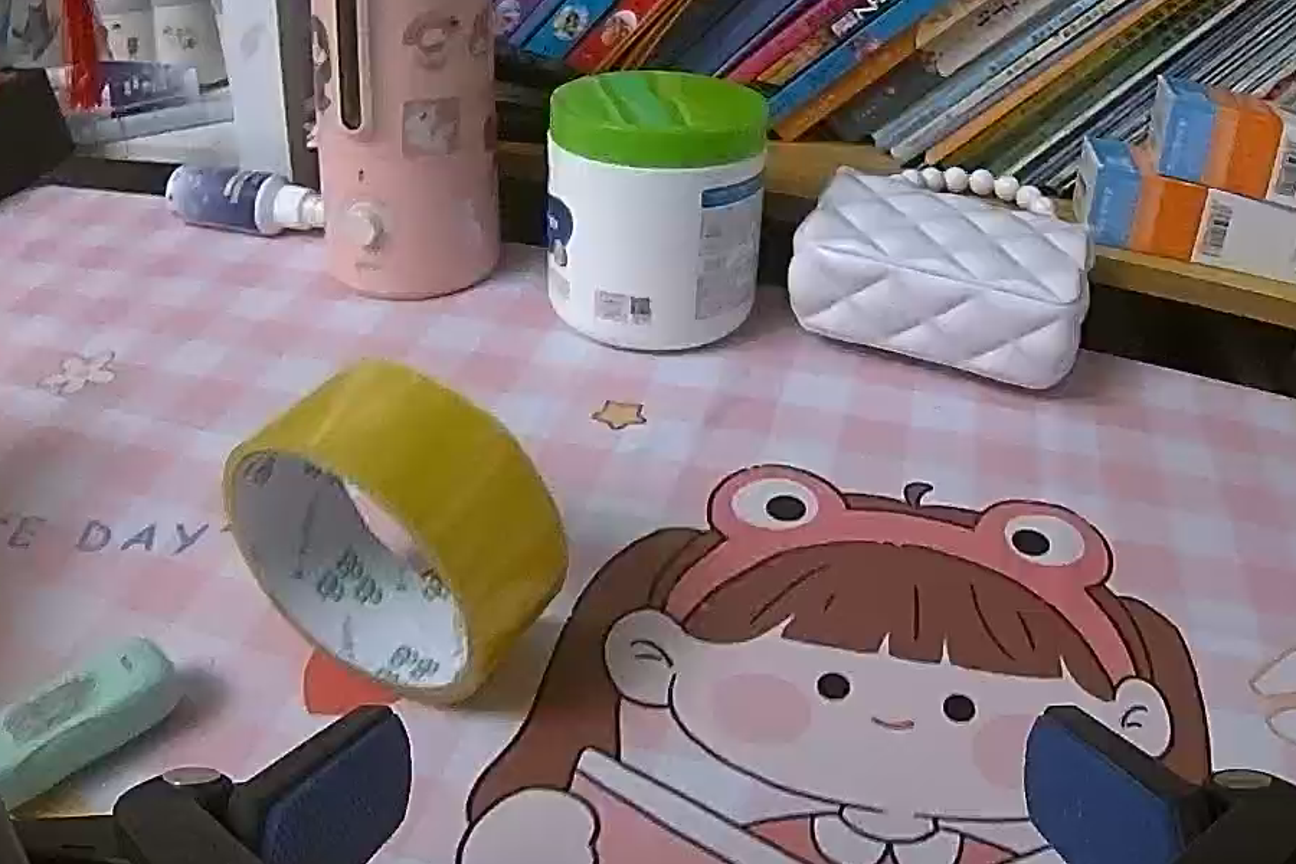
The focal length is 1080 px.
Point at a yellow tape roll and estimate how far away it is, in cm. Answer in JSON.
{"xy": [409, 596], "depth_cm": 31.4}
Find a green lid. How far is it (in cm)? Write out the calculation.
Location: (650, 121)
Edges: (550, 119), (766, 119)
Size in the image = 766 − 550 = 216 px
Real size ≈ 8.6 cm
Depth = focal length × real size ÷ size in the image = 1080 × 8.6 ÷ 216 = 43.0 cm
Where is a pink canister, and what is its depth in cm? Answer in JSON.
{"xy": [402, 43], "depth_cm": 41.2}
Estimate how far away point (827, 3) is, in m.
0.52
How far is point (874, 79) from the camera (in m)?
0.54
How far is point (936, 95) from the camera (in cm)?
53.6
